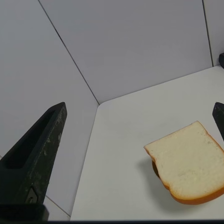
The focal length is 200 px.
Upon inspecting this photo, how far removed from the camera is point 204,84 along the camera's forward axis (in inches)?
21.46

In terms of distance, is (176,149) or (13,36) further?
(13,36)

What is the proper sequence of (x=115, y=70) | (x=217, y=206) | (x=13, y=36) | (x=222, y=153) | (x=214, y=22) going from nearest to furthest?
(x=222, y=153) → (x=217, y=206) → (x=13, y=36) → (x=214, y=22) → (x=115, y=70)

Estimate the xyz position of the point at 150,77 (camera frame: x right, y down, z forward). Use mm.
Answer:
(124, -111, 642)

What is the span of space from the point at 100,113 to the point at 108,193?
0.299m

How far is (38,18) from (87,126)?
31.2cm

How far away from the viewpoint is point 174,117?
49.9cm

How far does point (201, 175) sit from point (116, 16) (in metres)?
0.448

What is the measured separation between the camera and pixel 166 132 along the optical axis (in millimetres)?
474

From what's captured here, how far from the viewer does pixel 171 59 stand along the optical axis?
59.8cm

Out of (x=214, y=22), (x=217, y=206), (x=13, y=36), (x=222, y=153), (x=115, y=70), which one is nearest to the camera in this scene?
(x=222, y=153)

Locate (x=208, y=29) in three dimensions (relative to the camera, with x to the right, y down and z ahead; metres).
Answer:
(0.268, -0.229, 0.538)

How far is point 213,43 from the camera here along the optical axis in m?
0.560

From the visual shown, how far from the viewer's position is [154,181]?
1.288ft

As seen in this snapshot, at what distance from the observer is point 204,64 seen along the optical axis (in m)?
0.597

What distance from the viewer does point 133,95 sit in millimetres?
660

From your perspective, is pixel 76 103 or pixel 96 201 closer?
pixel 96 201

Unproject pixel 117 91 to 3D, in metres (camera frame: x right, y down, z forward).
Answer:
(0.019, -0.071, 0.683)

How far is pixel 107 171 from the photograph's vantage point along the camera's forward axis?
1.524 feet

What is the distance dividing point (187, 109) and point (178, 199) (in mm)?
284

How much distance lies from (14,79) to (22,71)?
3.2cm

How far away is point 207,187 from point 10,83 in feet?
1.184
